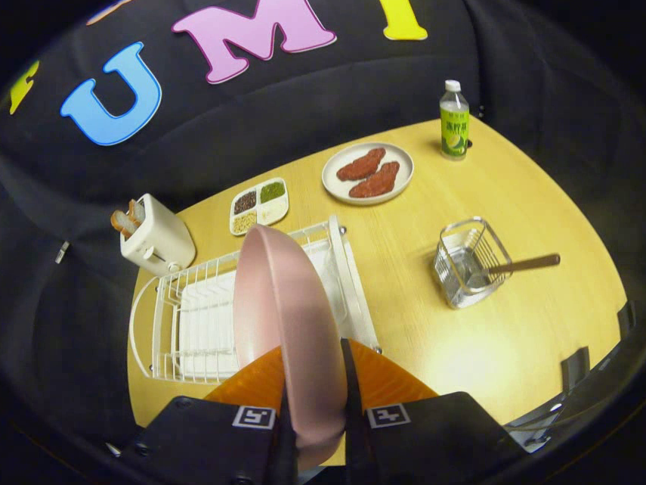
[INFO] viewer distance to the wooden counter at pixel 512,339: 24.6cm
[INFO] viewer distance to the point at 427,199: 45.3cm
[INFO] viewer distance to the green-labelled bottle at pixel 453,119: 39.2cm
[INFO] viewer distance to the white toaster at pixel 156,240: 44.2cm
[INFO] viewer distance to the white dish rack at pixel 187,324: 42.7cm
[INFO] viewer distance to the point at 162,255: 46.8cm
